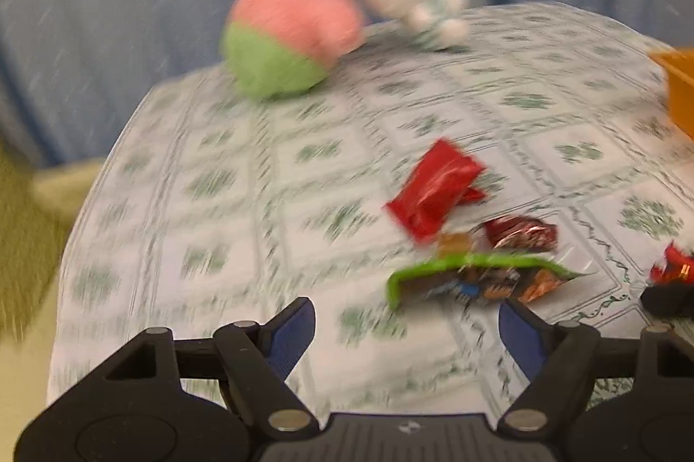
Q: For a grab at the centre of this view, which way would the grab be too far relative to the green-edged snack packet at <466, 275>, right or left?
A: left
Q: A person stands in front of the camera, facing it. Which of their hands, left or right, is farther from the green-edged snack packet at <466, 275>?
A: right
